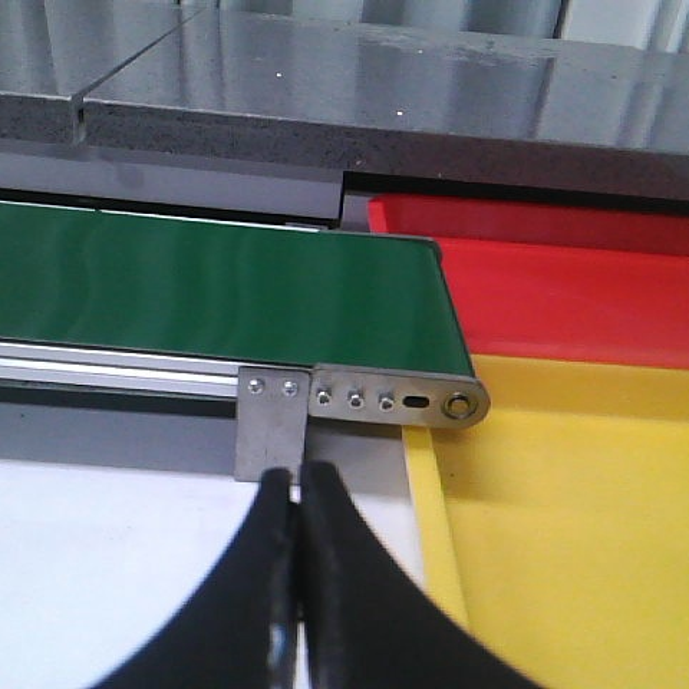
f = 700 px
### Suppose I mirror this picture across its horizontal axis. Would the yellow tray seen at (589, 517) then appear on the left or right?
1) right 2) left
1

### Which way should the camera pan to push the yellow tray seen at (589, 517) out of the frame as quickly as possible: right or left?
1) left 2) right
1

